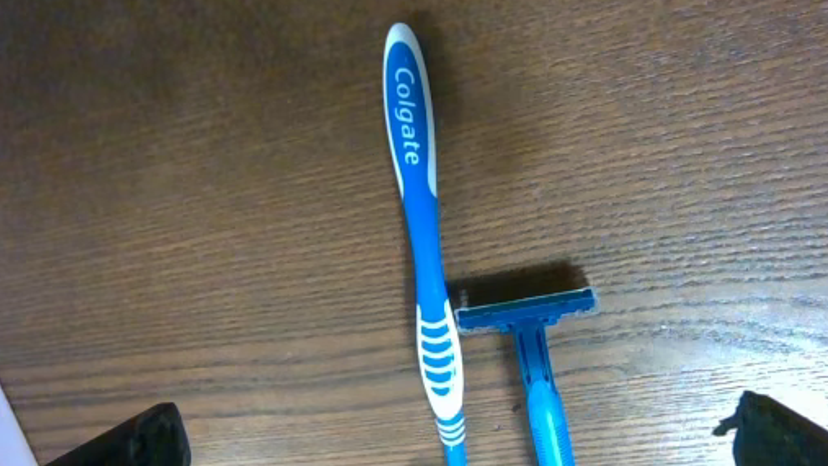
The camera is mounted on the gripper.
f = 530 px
Along the line the hand is pointing, how far ahead of the fingertips does the toothbrush at 435,324 lie? (Unit: cm) No need to be exact.

Around 6 cm.

Give the distance from the end effector fingertips to the blue razor at 521,316. (Unit: cm) No need to be exact.

Around 7 cm.

